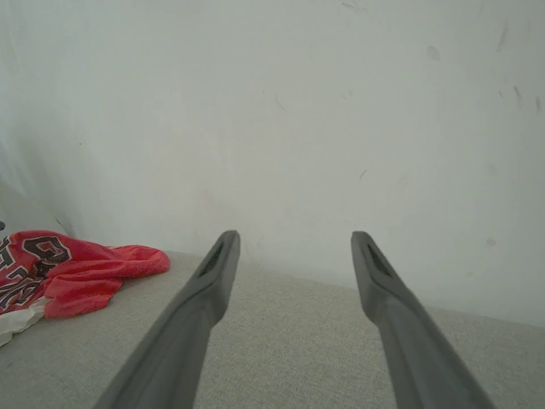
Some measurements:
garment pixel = [67, 273]
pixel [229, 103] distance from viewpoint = 44.8 cm
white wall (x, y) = [332, 114]
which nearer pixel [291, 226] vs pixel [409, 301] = pixel [409, 301]
